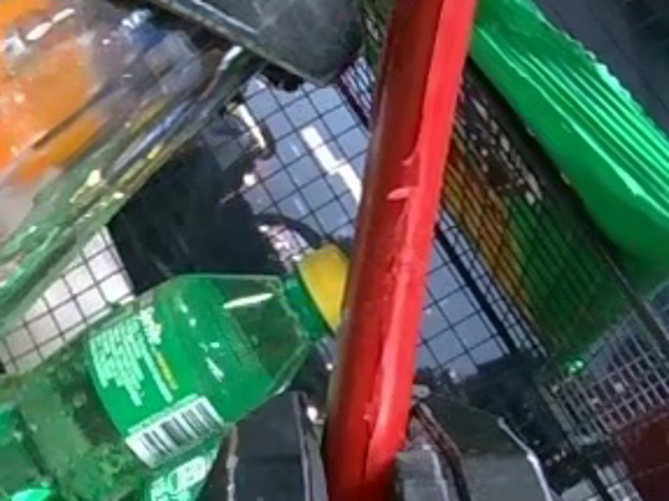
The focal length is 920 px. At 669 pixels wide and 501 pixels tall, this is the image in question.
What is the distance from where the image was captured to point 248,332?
0.325 meters

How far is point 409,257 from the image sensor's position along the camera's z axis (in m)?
0.087

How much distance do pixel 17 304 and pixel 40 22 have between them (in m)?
0.034

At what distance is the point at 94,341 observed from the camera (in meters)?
0.328

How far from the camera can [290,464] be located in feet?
0.259

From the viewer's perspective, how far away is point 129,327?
0.325 meters

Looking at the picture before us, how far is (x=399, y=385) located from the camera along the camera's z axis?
0.087m

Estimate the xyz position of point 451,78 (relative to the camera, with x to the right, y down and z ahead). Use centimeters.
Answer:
(1.0, -1.5, 8.6)

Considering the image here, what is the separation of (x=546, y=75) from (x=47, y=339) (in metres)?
0.316

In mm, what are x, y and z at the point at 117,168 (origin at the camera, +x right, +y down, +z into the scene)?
(-23, -9, 97)

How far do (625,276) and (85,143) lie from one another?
15.6cm

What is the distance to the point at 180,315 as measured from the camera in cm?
32.1

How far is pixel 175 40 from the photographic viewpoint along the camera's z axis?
0.091 metres

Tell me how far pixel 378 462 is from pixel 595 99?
0.457 feet

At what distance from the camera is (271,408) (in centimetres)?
8.9

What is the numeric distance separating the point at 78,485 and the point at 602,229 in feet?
0.669

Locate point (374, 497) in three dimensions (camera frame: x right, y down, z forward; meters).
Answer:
(0.004, 0.023, 0.084)
